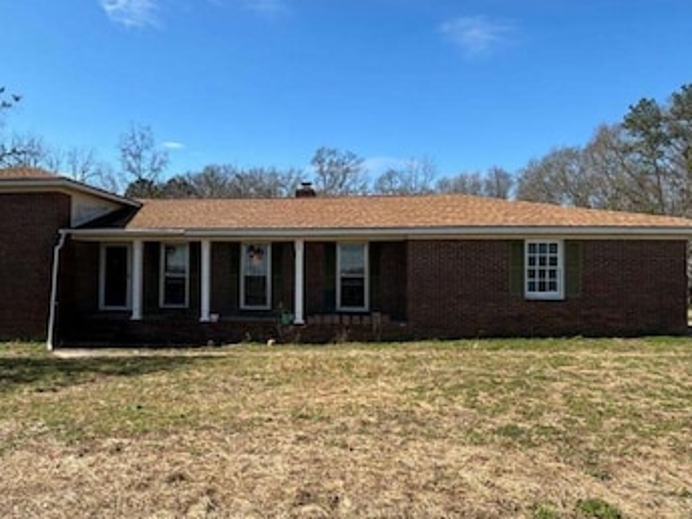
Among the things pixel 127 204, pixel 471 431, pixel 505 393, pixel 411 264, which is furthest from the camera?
pixel 127 204

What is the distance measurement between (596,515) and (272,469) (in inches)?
90.3

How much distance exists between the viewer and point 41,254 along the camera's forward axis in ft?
48.1

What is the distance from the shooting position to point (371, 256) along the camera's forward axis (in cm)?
1563

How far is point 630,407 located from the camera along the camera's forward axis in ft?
24.8

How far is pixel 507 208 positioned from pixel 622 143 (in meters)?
26.2

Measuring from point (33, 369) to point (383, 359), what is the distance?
6.25 meters

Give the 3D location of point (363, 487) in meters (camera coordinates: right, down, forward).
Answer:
(0.10, 1.66, 4.57)

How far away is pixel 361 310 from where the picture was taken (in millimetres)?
15490

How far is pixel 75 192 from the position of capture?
50.4 feet

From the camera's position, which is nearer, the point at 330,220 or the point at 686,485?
the point at 686,485

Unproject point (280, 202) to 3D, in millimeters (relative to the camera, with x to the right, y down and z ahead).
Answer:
(-1980, -1667, 18067)

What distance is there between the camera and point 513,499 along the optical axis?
4.44 meters

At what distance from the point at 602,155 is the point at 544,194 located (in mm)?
4740

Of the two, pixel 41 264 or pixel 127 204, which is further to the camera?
pixel 127 204

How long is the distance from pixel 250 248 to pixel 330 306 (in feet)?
8.22

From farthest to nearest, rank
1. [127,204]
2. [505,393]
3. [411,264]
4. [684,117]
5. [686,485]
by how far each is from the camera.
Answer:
[684,117]
[127,204]
[411,264]
[505,393]
[686,485]

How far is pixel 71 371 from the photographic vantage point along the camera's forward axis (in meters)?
10.2

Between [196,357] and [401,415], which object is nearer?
[401,415]

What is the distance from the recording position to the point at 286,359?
38.1ft

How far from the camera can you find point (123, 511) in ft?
12.9

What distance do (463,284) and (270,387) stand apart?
7.16 metres

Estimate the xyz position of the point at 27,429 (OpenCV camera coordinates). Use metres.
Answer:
(-3.30, 1.76, 6.04)
